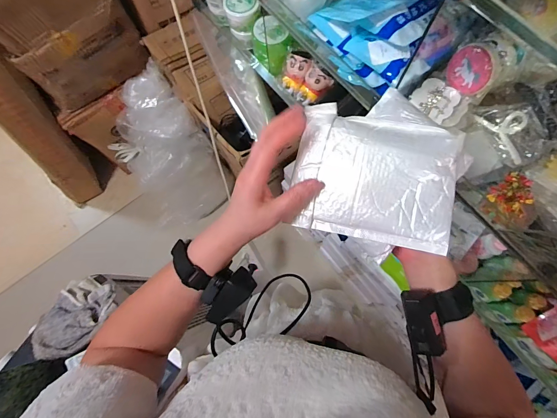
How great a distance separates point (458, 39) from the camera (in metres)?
0.45

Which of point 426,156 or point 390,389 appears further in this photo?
point 426,156

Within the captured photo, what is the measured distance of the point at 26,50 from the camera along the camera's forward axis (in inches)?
33.32

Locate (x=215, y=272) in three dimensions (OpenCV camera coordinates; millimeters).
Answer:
(-69, 69, 336)

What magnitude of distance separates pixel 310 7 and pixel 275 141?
0.36 metres

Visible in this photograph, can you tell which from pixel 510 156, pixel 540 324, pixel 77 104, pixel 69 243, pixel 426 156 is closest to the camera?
pixel 426 156

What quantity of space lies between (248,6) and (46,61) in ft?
2.02

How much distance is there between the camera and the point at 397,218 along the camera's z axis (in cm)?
31.0

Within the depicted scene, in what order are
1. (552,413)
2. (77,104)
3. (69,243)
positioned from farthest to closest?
(69,243), (77,104), (552,413)

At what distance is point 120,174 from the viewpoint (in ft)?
5.01

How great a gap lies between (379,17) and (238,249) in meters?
0.42

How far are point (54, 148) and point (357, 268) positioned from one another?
1.24 meters

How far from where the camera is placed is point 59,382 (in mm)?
278

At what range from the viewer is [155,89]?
3.462 ft

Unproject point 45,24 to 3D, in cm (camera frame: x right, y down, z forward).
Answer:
(-62.3, -49.5, 80.9)

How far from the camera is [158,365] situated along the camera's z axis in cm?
35.7

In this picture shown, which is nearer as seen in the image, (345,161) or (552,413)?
(345,161)

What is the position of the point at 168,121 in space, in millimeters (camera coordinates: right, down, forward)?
(-411, -327, 1131)

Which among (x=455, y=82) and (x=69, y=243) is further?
(x=69, y=243)

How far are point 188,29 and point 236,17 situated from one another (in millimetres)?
370

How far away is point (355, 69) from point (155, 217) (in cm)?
124.2

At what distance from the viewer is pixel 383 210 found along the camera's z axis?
31.2 cm

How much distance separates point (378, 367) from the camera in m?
0.27
